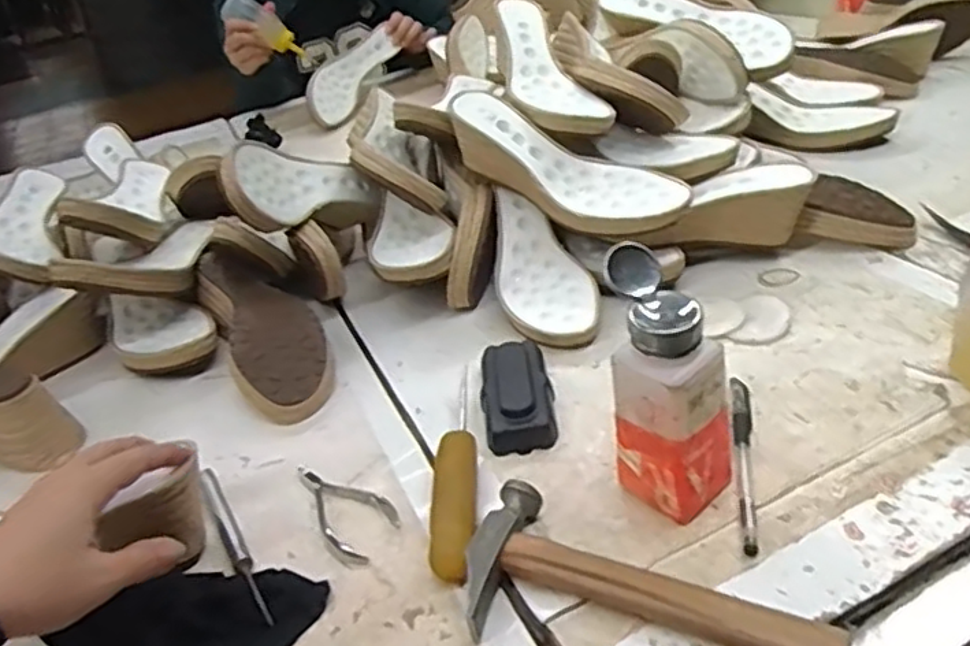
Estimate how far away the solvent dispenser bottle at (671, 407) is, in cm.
46.4
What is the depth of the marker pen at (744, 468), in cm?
50.2
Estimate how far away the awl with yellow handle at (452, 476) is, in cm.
53.4
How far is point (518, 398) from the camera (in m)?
0.575
